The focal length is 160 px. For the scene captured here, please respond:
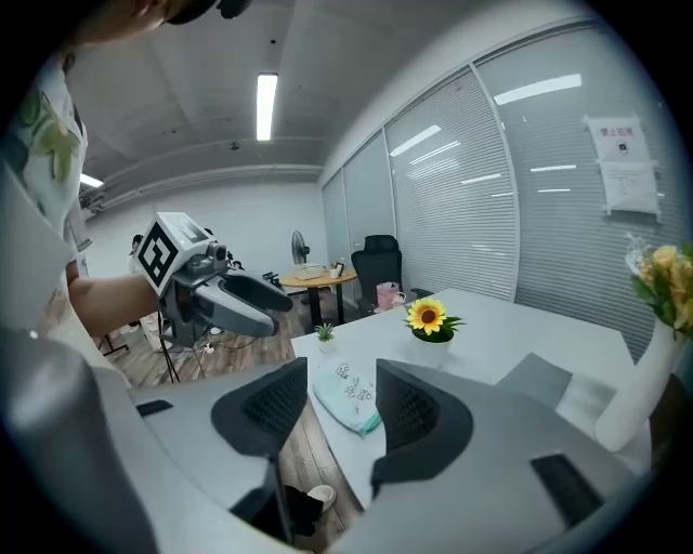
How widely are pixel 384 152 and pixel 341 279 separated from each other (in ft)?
4.754

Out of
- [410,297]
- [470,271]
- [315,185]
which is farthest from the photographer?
[315,185]

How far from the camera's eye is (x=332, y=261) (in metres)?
3.274

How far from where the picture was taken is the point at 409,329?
1.873ft

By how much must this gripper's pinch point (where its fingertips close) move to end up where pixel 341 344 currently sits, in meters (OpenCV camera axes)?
(-0.004, 0.172, 0.416)

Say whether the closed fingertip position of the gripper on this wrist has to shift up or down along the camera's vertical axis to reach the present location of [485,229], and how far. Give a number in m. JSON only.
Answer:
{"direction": "up", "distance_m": 0.362}

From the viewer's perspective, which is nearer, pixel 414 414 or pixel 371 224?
pixel 414 414

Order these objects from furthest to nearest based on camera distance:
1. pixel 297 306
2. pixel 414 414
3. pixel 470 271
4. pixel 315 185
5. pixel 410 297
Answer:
1. pixel 315 185
2. pixel 297 306
3. pixel 410 297
4. pixel 470 271
5. pixel 414 414

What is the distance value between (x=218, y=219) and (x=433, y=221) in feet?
11.674

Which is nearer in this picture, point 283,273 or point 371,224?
point 371,224

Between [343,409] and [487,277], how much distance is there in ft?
3.833

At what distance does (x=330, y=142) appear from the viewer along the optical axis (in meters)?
2.410

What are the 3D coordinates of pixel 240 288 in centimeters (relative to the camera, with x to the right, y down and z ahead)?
(-14.9, 1.6, 21.1)

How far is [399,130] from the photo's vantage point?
1231mm

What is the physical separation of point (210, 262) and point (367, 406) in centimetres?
35.2

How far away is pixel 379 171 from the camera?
162.6cm

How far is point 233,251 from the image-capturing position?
110.51 inches

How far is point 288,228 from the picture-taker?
3.157m

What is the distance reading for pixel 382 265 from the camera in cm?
147.8

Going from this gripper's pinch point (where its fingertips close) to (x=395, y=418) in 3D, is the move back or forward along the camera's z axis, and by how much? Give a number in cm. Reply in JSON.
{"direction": "back", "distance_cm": 3.0}

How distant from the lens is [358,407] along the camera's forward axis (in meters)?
0.265

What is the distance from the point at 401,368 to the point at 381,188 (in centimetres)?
192.0

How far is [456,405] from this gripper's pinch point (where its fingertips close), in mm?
78

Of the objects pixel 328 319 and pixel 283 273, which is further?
pixel 283 273

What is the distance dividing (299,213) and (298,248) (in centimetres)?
89.0

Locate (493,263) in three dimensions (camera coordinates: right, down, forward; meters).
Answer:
(0.956, -0.090, 0.841)

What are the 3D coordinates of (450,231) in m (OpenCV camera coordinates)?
(0.797, -0.349, 1.081)
